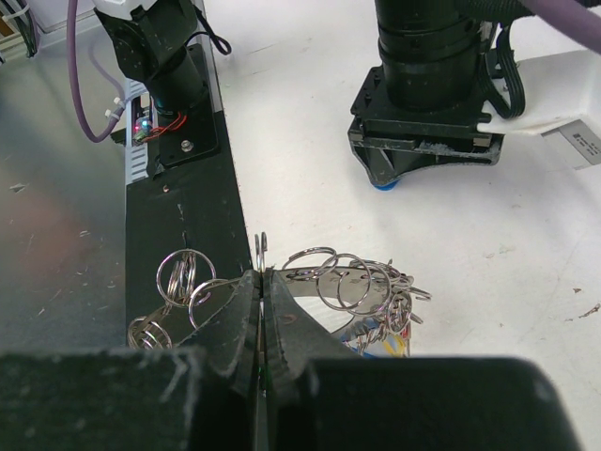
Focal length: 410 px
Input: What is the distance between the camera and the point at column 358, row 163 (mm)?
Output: 401 mm
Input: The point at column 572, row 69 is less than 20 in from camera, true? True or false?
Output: true
